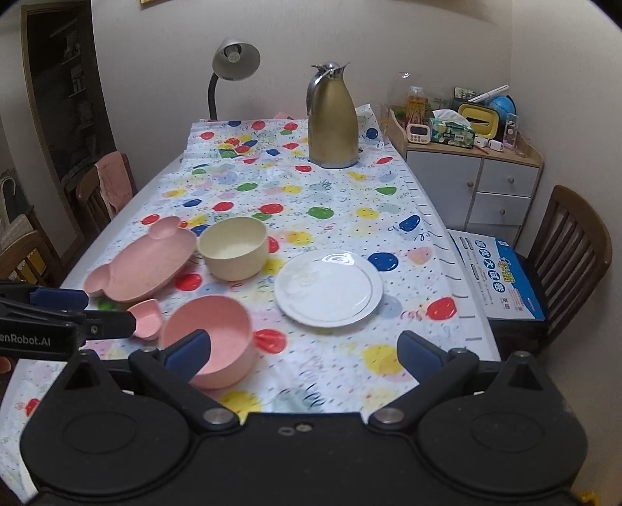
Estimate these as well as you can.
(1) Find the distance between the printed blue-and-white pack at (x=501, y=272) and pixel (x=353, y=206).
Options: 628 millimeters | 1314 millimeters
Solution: 628 millimeters
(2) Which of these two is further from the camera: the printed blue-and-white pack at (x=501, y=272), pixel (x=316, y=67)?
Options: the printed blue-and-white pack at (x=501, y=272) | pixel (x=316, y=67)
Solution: the printed blue-and-white pack at (x=501, y=272)
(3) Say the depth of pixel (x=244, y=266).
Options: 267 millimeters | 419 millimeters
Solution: 419 millimeters
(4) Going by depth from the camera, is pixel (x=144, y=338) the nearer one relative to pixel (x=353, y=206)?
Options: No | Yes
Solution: Yes
